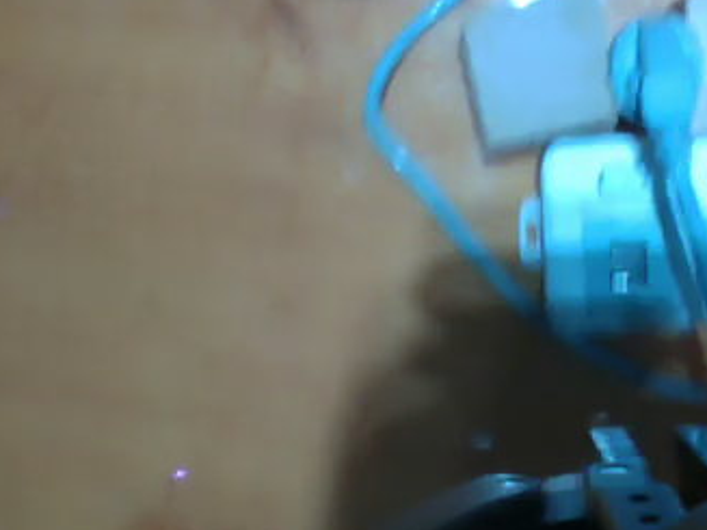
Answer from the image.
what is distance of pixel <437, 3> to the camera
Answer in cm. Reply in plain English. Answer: The distance from the camera to pixel <437, 3> comes out to 38.1 cm.
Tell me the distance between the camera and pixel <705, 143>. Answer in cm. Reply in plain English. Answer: The depth at pixel <705, 143> is 34.4 cm.
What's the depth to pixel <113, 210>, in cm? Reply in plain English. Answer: The estimated depth of pixel <113, 210> from the camera is 41.5 cm.
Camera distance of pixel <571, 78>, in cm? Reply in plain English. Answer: Pixel <571, 78> is at a depth of 33.2 cm.
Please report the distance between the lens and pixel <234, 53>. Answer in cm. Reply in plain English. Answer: Pixel <234, 53> appears at a camera distance of 39.8 cm.
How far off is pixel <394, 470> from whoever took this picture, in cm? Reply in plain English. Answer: The distance between the lens and pixel <394, 470> is 41.1 cm.
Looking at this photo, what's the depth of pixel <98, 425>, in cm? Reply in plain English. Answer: The z-distance from the camera to pixel <98, 425> is 42.8 cm.
